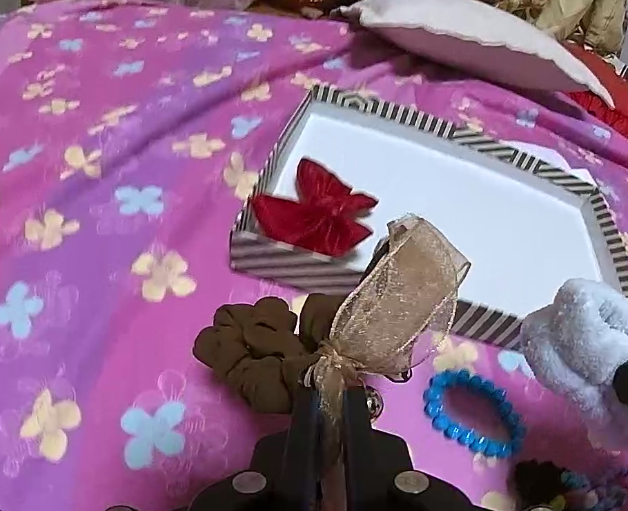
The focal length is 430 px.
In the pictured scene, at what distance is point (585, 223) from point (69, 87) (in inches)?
23.99

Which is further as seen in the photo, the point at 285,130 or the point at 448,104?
the point at 448,104

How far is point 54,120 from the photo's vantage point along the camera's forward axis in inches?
14.46

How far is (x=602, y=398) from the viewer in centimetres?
13.5

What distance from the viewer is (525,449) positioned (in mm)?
224

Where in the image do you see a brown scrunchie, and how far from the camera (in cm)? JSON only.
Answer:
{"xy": [257, 342], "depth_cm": 17.5}

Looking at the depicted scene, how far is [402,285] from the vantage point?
0.436 feet

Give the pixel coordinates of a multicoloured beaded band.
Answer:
[625,506]

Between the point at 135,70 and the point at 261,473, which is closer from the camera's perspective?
the point at 261,473

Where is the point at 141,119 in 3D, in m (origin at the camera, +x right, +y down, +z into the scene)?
(-0.155, -0.124, 0.349)

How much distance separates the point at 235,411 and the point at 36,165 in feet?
0.870

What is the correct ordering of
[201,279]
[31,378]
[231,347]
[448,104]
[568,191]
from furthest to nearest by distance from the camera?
[448,104], [568,191], [201,279], [31,378], [231,347]

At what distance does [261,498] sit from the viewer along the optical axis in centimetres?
7.2

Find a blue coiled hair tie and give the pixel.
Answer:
(473, 414)

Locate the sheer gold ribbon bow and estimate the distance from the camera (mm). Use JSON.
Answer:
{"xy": [393, 302], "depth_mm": 131}

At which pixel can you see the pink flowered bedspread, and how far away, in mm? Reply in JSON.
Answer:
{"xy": [8, 186], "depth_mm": 281}

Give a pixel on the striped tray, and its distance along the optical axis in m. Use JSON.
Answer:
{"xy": [617, 248], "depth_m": 0.338}

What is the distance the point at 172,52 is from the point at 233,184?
304 mm

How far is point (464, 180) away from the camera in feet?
1.307

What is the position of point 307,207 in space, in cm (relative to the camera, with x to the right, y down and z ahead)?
(-0.5, -3.3, 28.9)

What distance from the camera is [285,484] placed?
77 millimetres

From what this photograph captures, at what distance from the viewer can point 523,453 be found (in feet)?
0.729

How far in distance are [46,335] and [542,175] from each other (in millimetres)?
471
